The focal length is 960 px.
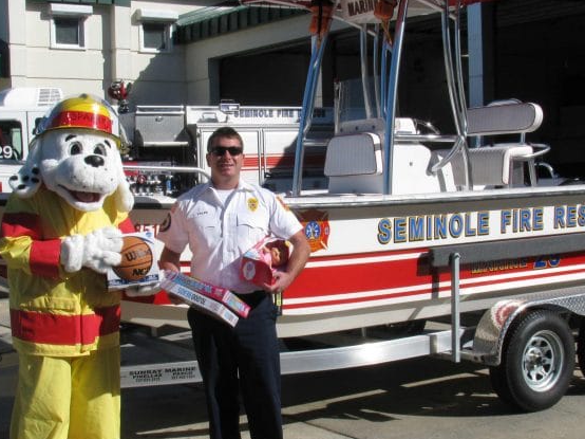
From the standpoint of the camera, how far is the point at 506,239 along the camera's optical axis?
6829mm

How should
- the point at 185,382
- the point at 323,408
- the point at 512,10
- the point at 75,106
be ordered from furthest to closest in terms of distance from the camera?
the point at 512,10 → the point at 323,408 → the point at 185,382 → the point at 75,106

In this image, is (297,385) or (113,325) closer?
(113,325)

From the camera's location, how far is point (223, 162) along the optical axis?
4791 millimetres

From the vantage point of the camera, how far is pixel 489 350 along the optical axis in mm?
6379

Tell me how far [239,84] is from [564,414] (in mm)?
17250

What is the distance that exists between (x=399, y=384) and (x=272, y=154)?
311 inches

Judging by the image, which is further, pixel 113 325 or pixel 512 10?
pixel 512 10

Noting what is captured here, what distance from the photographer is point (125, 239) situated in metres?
4.38

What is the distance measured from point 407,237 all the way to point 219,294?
210 centimetres

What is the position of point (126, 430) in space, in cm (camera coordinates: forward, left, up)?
(636, 110, -139)

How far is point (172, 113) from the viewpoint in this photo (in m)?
15.0

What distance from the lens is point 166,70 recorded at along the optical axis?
2229cm

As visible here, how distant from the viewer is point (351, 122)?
25.7 feet

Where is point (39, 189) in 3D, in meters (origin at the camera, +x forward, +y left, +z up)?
(4.43, 1.17, 0.14)

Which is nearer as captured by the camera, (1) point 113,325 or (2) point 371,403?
(1) point 113,325

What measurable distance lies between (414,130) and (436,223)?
177 cm

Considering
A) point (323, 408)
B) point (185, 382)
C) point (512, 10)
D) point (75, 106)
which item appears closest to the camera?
point (75, 106)

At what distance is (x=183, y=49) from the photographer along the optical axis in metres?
22.4

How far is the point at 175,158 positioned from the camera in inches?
610

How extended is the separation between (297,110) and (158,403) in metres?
9.31

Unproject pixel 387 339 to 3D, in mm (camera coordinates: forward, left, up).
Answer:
(7005, -685, -865)

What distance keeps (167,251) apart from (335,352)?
59.2 inches
